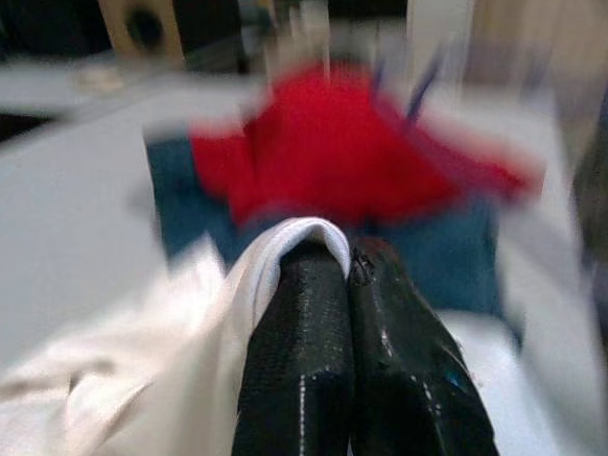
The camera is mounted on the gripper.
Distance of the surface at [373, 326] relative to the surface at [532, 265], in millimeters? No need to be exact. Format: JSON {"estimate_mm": 327}
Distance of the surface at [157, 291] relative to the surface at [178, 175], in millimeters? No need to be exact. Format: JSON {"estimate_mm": 124}
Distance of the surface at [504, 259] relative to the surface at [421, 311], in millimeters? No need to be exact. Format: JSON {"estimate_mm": 315}
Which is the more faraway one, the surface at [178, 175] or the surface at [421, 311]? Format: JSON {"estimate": "surface at [178, 175]"}
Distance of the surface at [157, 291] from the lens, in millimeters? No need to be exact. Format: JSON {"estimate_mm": 291}
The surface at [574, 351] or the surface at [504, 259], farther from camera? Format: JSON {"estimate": "surface at [504, 259]"}
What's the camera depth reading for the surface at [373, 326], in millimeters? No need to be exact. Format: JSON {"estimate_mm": 64}
